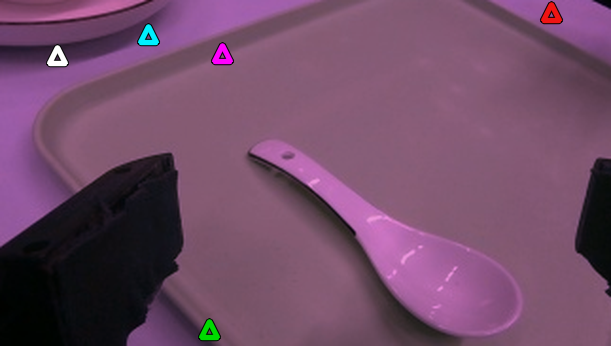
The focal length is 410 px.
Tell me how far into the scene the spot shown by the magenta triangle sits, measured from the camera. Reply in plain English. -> That's 25.5 cm.
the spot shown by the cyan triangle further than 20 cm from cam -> yes
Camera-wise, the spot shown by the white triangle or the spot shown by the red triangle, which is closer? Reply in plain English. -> The spot shown by the white triangle sits closer.
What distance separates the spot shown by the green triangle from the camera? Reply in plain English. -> 14.0 cm from the camera.
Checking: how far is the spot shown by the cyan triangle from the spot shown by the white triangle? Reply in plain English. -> My estimate is 5.2 cm.
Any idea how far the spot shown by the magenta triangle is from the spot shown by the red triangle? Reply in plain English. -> That's roughly 37.8 cm.
